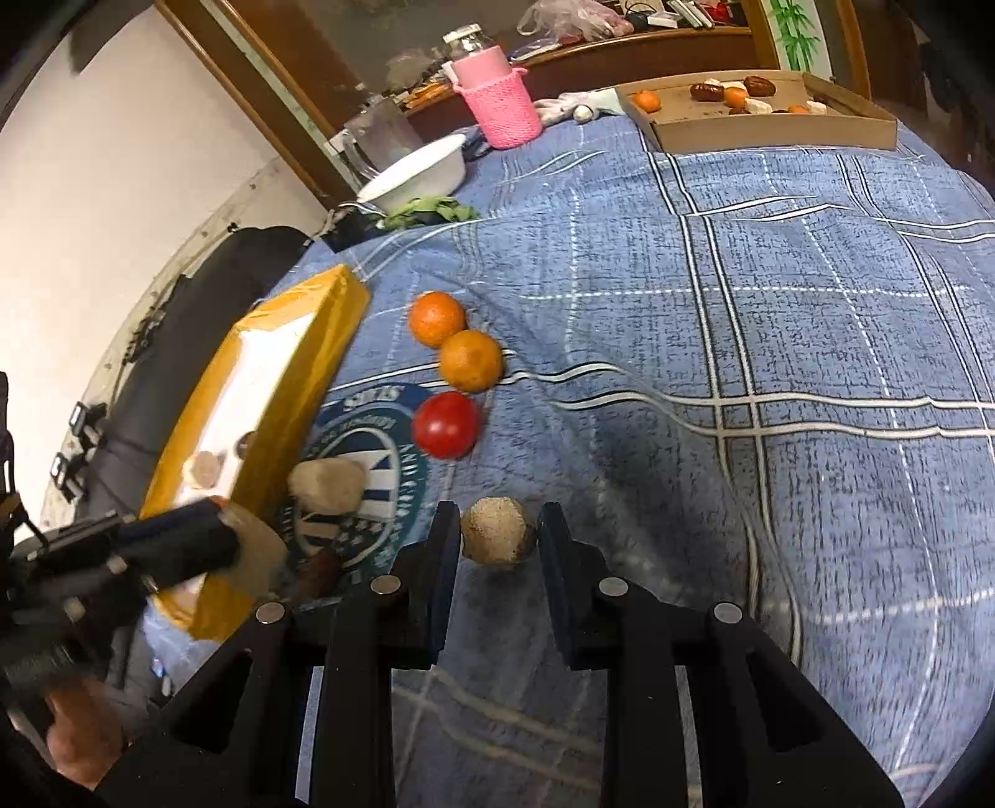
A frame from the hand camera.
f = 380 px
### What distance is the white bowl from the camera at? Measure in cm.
34.2 cm.

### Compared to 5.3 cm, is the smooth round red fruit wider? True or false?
False.

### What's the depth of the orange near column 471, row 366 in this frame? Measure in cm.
17.9 cm.

